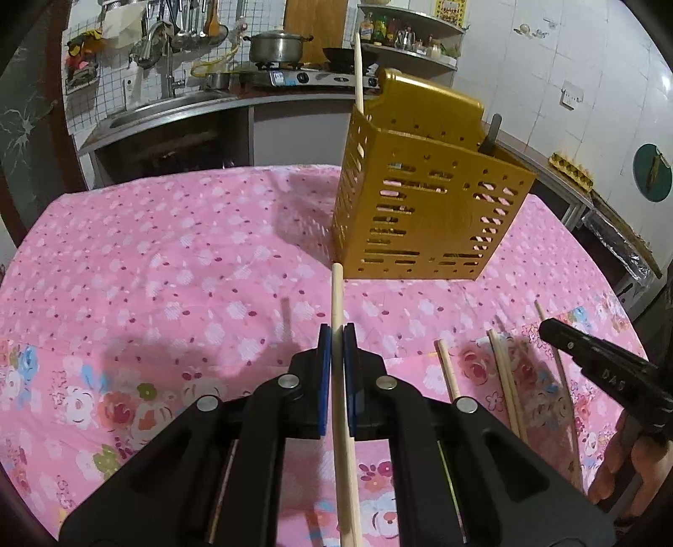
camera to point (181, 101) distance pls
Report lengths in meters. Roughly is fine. 0.73
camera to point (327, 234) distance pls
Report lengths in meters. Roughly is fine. 0.25
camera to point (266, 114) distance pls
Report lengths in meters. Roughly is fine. 0.84
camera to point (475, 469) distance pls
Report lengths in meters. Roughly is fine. 0.04
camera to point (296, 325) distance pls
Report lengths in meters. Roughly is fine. 0.18
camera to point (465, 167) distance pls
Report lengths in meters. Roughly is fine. 0.15
